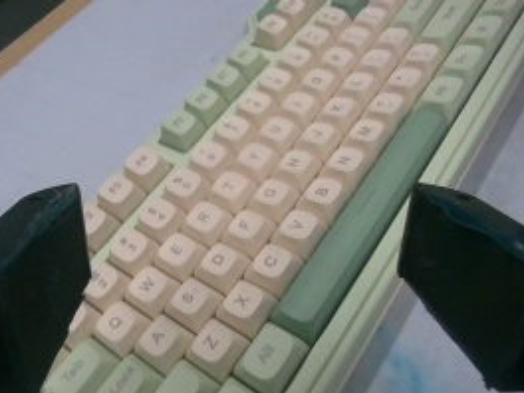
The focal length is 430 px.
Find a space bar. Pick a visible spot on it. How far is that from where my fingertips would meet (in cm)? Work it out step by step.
Where the fingertips would meet: at (241, 220), depth ≈ 10.8 cm
Space bar: at (302, 312), depth ≈ 15.1 cm
Ahead = object depth - fingertip depth = 15.1 - 10.8 = 4.3 cm
Right of the fingertips ≈ 2.3 cm
Down from the fingertips ≈ 3.0 cm
Distance = √(ahead² + right² + down²) = √(4.3² + 2.3² + 3.0²) = 5.7 cm
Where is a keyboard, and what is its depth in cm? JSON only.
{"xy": [247, 213], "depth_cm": 18.0}
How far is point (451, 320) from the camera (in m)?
0.09
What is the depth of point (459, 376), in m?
0.15
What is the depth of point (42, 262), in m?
0.08
